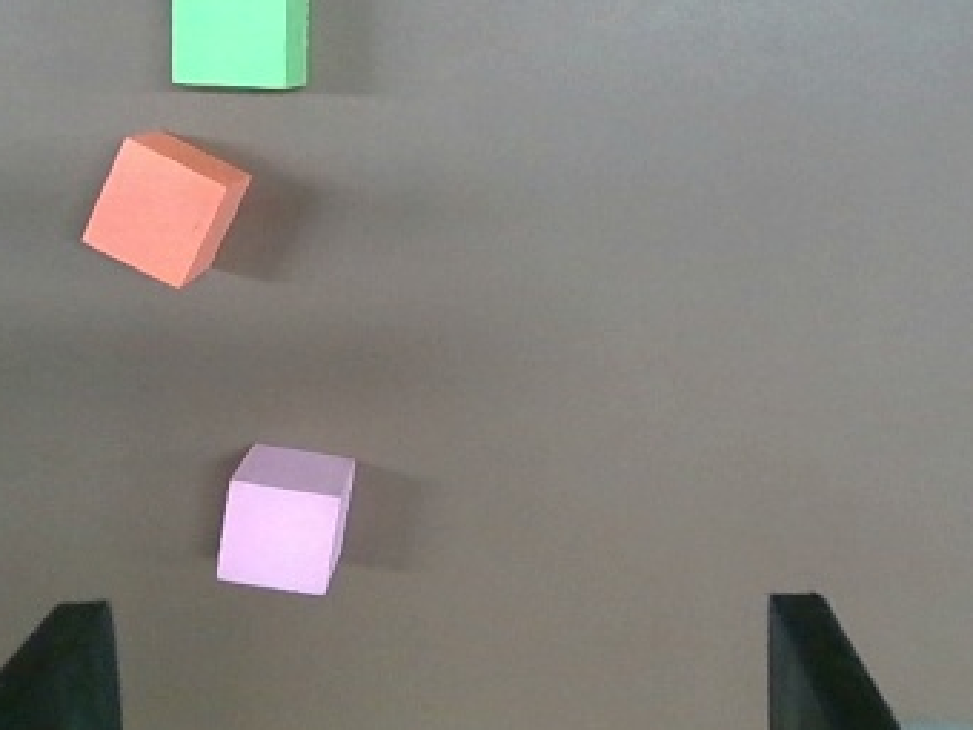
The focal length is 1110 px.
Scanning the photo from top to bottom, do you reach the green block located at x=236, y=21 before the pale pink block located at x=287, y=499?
yes
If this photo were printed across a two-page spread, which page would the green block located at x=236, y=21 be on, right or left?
left
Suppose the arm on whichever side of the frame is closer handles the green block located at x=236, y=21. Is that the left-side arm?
yes
